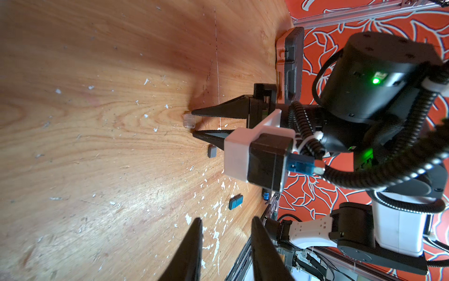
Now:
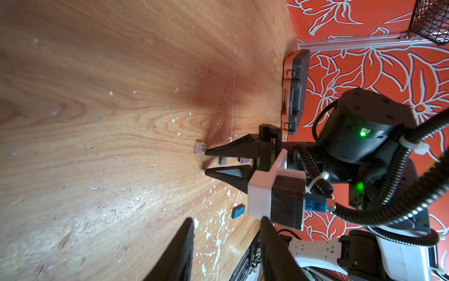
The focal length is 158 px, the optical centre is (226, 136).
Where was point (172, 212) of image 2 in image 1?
[158, 211]
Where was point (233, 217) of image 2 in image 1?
[231, 208]
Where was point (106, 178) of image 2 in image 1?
[68, 186]
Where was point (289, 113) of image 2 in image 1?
[285, 97]
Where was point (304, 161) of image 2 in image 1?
moved
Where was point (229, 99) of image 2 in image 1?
[213, 87]
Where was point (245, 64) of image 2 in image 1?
[229, 47]
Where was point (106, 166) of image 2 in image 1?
[66, 173]
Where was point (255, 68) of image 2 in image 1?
[242, 50]
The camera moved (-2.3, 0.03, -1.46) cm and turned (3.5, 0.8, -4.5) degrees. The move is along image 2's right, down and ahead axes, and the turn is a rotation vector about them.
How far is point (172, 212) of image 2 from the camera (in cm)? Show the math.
Match in image 1: (158, 211)
Lens distortion: small, but non-square pixels can throw off triangulation
Depth by eye ≈ 19.4 cm
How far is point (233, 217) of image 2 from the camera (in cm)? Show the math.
Match in image 1: (231, 208)
Lens distortion: small, but non-square pixels can throw off triangulation
Depth by eye ≈ 34.7 cm
